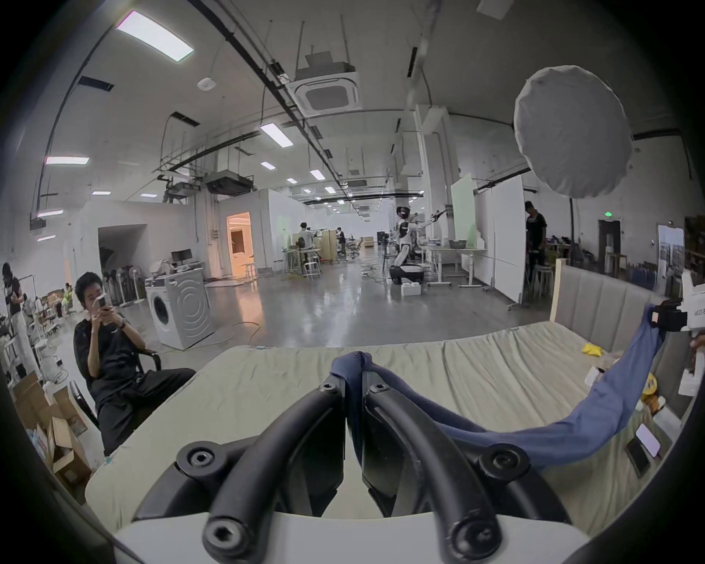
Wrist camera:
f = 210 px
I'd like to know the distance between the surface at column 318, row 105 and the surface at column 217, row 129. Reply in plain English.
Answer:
The surface at column 318, row 105 and the surface at column 217, row 129 sit about 3.63m from each other.
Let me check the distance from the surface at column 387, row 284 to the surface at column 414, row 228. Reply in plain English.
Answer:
Measured in 3D, the distance from the surface at column 387, row 284 to the surface at column 414, row 228 is 1.29m.
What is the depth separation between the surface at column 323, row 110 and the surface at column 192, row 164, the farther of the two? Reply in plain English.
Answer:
The extra depth of the surface at column 192, row 164 over the surface at column 323, row 110 is 1.94m.
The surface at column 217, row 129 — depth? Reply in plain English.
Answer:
The surface at column 217, row 129 sits 3.86m from the camera.
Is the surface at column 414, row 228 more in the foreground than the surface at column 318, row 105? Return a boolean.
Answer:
False
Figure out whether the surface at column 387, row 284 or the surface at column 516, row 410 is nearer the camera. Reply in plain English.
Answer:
Looking at the surface at column 516, row 410 and the surface at column 387, row 284, what sits nearer the lens is the surface at column 516, row 410.
